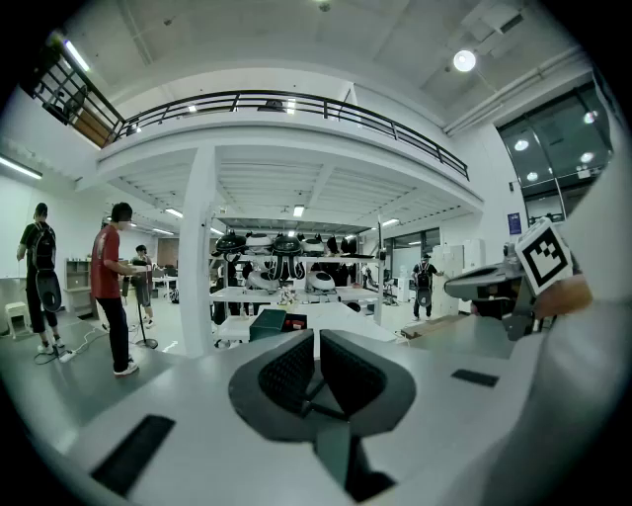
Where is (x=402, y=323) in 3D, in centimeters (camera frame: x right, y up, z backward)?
(200.9, -160.7, -298.5)

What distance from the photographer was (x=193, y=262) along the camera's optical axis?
1183 millimetres

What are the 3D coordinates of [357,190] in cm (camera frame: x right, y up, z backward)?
(88.5, 133.2, -290.0)

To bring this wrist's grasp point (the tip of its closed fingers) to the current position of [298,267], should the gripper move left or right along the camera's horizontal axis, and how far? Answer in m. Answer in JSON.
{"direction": "left", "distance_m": 0.180}

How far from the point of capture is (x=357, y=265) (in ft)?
7.53

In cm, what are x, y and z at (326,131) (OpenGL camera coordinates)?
(13.2, 147.3, -149.9)

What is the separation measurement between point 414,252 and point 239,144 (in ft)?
18.57

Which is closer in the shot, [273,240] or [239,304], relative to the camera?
[273,240]

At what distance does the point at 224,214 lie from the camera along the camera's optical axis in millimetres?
1380

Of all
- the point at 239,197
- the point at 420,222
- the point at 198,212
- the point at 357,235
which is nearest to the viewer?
the point at 198,212

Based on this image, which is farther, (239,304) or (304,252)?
(239,304)

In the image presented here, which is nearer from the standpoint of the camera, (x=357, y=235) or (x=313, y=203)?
(x=357, y=235)

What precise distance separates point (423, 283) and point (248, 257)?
3.90 meters

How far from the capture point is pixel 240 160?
193.9cm

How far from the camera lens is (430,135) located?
219.0 centimetres

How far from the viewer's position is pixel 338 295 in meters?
1.61

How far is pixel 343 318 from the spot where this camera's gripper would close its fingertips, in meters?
0.93

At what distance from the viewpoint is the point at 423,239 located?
4483 millimetres

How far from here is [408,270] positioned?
4.89 meters

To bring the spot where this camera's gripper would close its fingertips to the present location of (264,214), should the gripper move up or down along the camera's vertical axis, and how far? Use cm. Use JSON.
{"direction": "up", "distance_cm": 45.8}

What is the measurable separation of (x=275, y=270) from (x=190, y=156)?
5.814 feet

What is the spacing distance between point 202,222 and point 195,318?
950 mm

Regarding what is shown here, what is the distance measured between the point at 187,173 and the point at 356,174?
2.78 meters

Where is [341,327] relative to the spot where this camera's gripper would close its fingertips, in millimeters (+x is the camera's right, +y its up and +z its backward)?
(142, -375, -702)

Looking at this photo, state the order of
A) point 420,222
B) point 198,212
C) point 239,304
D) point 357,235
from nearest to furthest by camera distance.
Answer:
point 198,212, point 239,304, point 357,235, point 420,222

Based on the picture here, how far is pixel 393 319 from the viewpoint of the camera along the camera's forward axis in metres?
3.27

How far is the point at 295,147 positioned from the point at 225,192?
2.26 m
